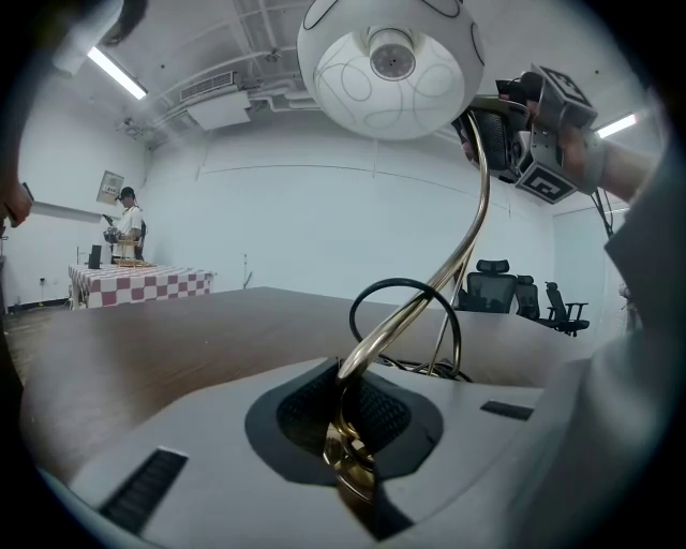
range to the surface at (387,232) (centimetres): 177
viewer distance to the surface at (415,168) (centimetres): 174
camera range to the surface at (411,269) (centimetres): 179
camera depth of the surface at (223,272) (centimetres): 177
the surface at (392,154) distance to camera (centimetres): 173
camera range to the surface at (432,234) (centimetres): 178
